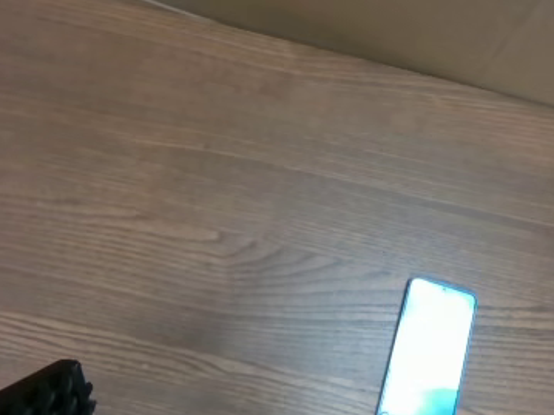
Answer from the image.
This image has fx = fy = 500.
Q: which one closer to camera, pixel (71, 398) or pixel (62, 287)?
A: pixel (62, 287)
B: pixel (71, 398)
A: B
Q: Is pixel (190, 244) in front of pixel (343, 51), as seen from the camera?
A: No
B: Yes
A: B
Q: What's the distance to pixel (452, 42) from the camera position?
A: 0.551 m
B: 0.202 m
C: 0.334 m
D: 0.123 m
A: A
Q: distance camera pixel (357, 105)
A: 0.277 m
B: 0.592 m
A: B
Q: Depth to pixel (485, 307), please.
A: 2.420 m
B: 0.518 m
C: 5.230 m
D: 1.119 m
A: B
